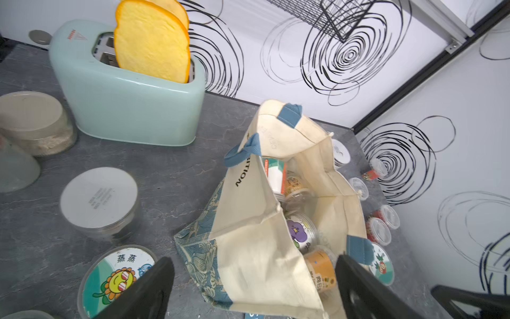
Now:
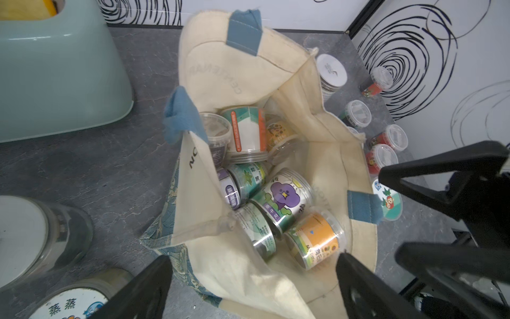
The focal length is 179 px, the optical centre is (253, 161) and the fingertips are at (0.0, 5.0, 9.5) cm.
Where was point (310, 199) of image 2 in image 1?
[315, 240]
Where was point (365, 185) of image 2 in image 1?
[361, 230]
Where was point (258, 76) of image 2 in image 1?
[290, 140]
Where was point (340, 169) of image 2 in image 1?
[342, 217]
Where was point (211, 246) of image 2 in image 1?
[245, 238]
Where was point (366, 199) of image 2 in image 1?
[361, 243]
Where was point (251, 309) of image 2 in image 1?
[262, 306]
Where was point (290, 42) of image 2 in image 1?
[317, 126]
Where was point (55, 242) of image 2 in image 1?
[133, 211]
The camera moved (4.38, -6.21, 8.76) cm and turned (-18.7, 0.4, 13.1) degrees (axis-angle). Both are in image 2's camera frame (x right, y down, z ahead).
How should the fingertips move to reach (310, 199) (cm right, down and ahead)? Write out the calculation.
In image 1: (315, 240)
Lens distortion: small, but non-square pixels can throw off triangulation
Depth ≈ 29.1 cm
Right of the camera ≈ 9.4 cm
Down from the camera ≈ 5.8 cm
From the fingertips = (right, down, depth) − fingertips = (9.4, 5.8, 29.1) − (0.0, 5.0, 9.5) = (9.4, 0.8, 19.6) cm
If I closed now, would that point be between the fingertips? no
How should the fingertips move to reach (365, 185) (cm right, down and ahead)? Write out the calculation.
In image 1: (361, 230)
Lens distortion: small, but non-square pixels can throw off triangulation
Depth ≈ 23.0 cm
Right of the camera ≈ 14.5 cm
Down from the camera ≈ 2.9 cm
From the fingertips = (right, down, depth) − fingertips = (14.5, 2.9, 23.0) − (0.0, 5.0, 9.5) = (14.5, -2.1, 13.5) cm
If I closed now, would that point be between the fingertips? no
